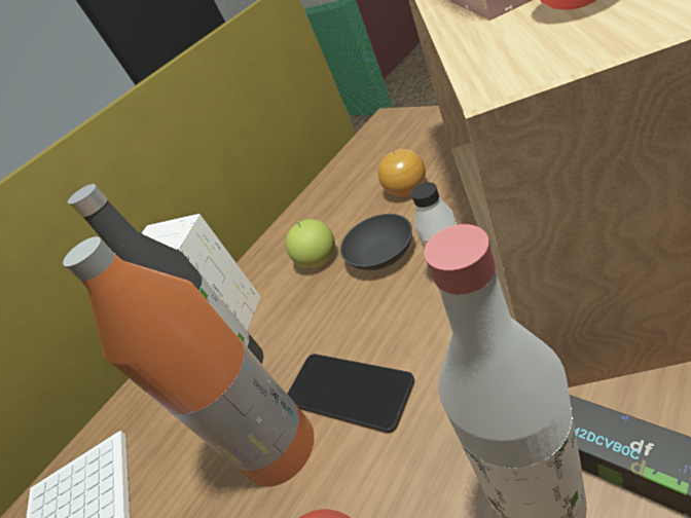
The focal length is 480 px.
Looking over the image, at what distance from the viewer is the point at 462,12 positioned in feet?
1.35

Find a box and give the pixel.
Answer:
[681,468]

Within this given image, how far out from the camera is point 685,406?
41.3 cm

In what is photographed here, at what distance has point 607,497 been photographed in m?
0.39

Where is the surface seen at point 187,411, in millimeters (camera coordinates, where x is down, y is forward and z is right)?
(131, 414, -135)

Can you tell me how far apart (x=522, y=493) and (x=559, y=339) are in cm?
15.0

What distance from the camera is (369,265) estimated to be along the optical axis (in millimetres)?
655

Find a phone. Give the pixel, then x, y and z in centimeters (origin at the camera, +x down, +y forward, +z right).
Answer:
[353, 392], at (15.1, 54.7, 0.9)

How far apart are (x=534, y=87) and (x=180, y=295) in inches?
11.56

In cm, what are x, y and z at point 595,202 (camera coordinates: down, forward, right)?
(-3.8, 32.1, 16.8)

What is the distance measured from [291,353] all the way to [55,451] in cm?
45.2

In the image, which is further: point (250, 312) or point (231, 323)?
point (250, 312)

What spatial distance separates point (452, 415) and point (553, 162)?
16.8 centimetres

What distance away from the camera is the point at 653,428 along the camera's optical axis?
0.38 metres

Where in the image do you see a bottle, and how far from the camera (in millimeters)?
(503,389), 255 millimeters

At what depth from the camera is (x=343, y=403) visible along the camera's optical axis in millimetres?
541

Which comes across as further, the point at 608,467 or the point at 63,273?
the point at 63,273

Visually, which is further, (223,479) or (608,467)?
(223,479)

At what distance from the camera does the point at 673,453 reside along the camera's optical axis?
0.36 m

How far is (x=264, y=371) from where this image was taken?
475mm
